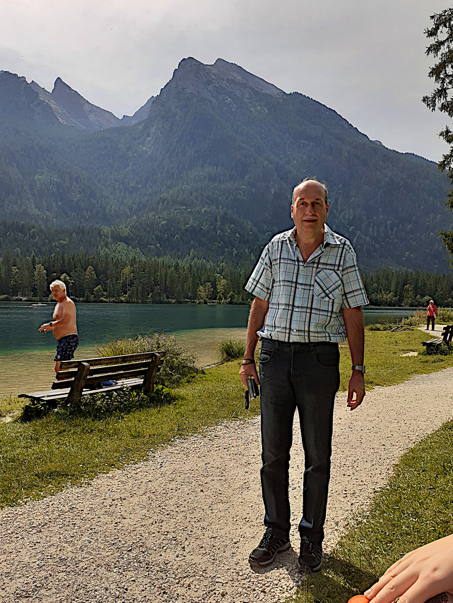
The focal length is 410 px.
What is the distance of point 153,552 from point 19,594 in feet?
3.43

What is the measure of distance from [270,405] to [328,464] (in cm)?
67

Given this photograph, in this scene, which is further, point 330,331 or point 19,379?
point 19,379

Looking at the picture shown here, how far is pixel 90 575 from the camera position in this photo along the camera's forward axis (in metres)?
3.33

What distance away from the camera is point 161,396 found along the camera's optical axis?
929 cm

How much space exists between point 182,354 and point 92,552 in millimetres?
10588

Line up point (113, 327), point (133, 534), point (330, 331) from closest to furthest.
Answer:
point (330, 331), point (133, 534), point (113, 327)

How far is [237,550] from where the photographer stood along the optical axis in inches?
144

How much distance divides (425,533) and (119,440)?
15.0ft

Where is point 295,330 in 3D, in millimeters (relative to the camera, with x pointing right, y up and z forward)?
(534, -224, 3192)

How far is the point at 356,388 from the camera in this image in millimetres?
3390

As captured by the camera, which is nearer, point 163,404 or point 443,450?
point 443,450

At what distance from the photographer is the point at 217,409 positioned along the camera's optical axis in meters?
8.70

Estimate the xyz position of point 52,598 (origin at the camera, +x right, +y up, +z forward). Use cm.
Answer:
(-129, -221, 307)

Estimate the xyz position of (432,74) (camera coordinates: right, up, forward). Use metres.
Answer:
(6.96, 7.67, 13.90)

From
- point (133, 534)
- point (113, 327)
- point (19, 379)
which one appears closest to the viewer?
point (133, 534)

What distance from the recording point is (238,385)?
1141 cm

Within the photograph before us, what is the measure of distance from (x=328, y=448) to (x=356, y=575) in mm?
960

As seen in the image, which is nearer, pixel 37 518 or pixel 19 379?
pixel 37 518

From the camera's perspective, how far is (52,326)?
8.72 m

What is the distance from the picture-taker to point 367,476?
525cm

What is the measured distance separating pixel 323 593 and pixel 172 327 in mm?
43413

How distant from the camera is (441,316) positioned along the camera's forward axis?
4035cm
